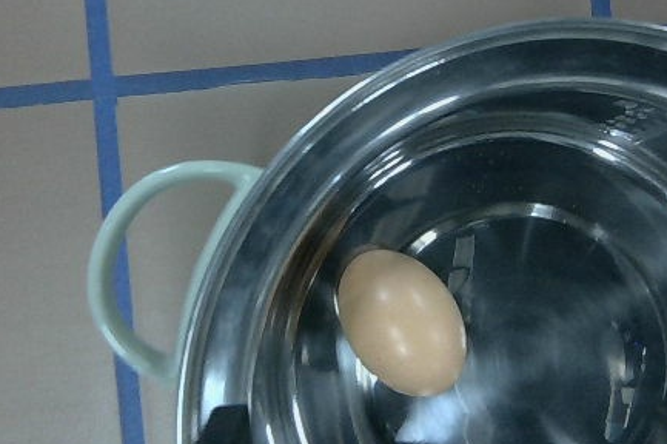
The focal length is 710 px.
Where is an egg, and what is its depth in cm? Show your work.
Position in the image: (399, 313)
Opposite edges: (346, 266), (456, 376)
Size in the image = sqrt((456 - 346)^2 + (376 - 266)^2) = 156 px
Physical size ≈ 6.1 cm
Distance = focal length * physical size / size in the image = 710 * 6.1 / 156 = 27.8 cm
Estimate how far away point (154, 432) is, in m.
0.330
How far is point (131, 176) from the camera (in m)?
0.339
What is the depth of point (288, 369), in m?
0.256
